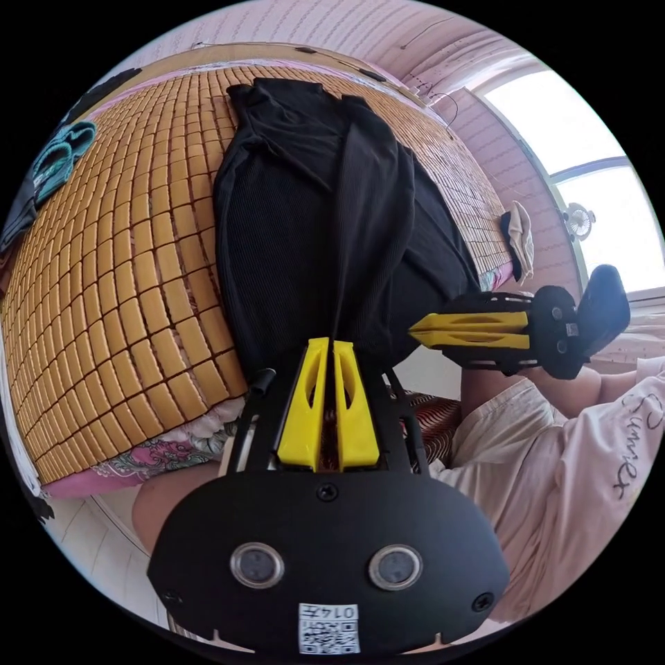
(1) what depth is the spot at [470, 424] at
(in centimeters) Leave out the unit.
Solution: 26.0
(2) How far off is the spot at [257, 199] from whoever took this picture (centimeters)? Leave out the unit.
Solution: 14.9
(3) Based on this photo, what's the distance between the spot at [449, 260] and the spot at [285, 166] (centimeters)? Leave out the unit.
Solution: 26.7
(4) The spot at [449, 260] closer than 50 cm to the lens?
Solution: Yes.
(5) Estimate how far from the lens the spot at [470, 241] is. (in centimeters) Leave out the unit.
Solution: 33.2
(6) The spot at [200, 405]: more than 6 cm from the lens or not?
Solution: Yes.
